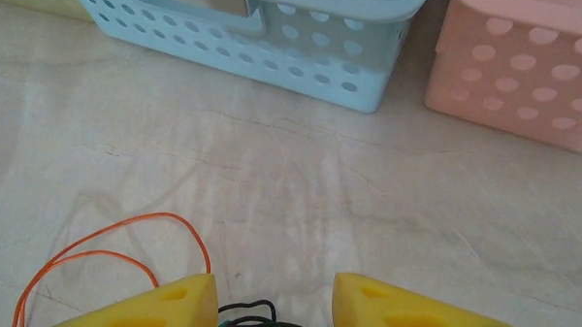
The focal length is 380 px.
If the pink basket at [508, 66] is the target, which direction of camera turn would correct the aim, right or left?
Right
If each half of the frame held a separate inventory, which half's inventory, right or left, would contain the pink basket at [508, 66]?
Right
